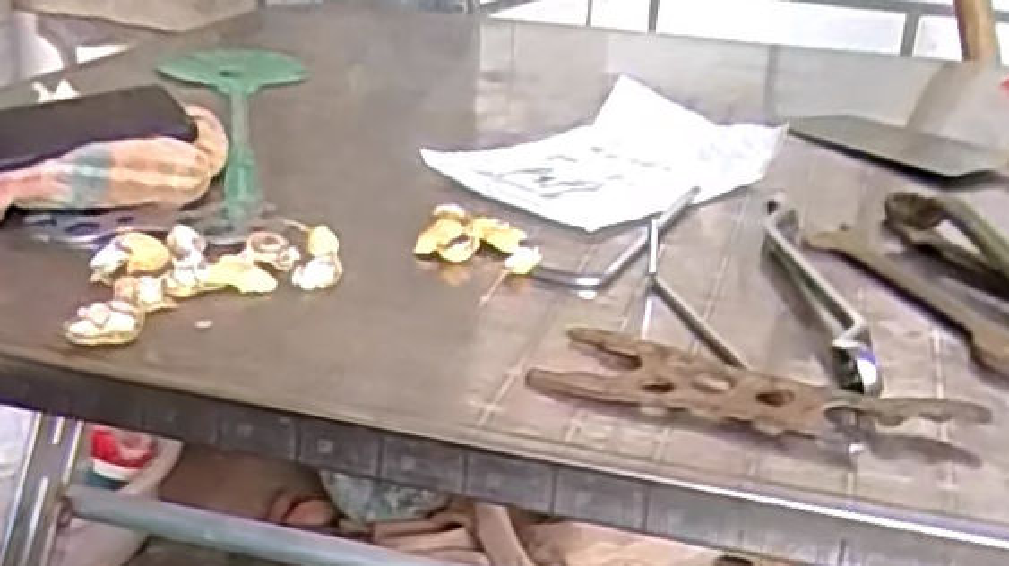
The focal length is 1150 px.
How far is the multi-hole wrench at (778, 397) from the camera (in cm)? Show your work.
Edge pixels: (568, 338), (991, 418)
Physical size across the line of sight: about 15.8 cm
Size in the image = sqrt((991 - 568)^2 + (418 - 338)^2) = 430 px
Depth = focal length * physical size / size in the image = 1150 * 15.8 / 430 = 42.3 cm
